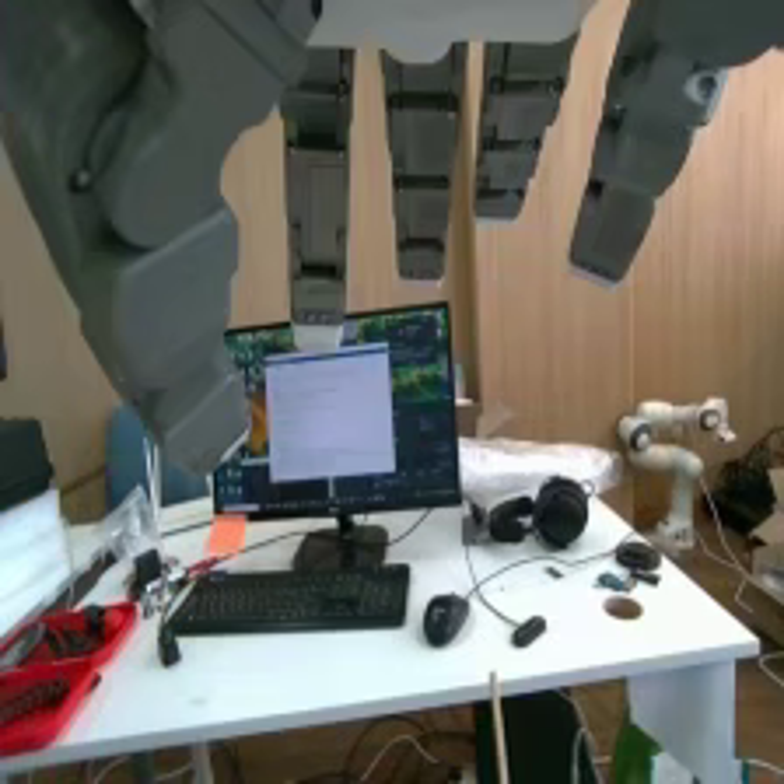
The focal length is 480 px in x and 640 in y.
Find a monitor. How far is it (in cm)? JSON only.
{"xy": [344, 421], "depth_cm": 103.6}
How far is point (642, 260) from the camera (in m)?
2.696
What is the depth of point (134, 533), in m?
1.107
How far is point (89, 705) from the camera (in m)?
0.726
